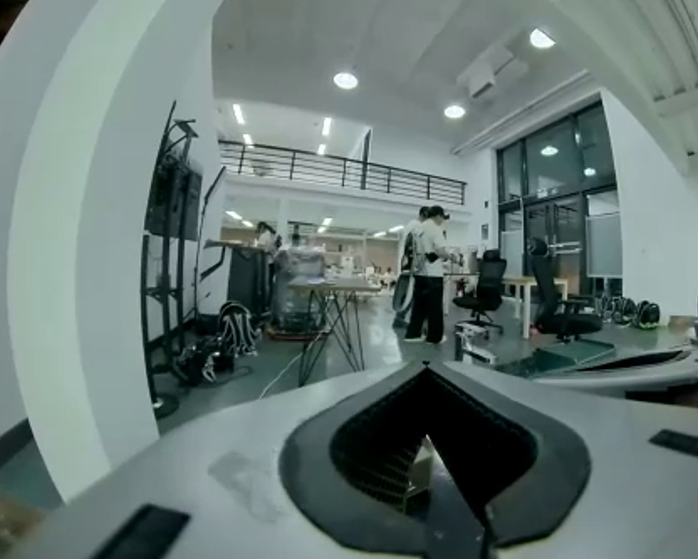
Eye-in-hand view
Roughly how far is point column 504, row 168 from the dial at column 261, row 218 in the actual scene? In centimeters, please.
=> dial not visible
Depth to the hall at column 428, row 272, please. In centimeters, please.
=> 267 cm
